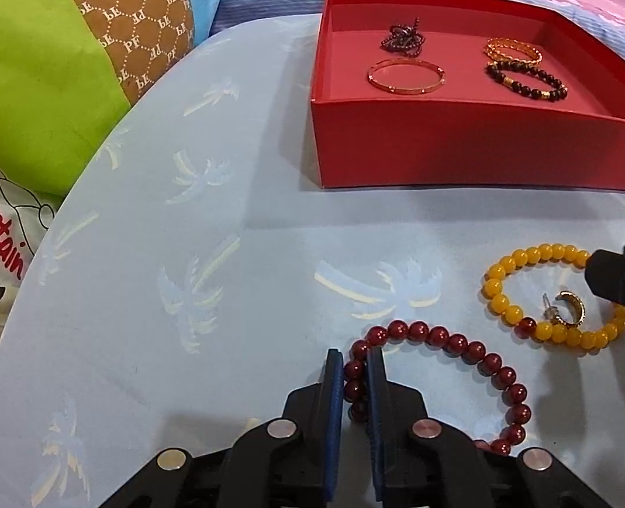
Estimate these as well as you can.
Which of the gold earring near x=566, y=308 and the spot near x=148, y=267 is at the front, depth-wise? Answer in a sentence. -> The closer one is the gold earring.
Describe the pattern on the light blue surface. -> Palm trees
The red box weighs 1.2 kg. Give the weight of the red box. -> 1.2 kg
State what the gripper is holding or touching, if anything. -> The gripper's jaws are around part of a dark red beaded bracelet.
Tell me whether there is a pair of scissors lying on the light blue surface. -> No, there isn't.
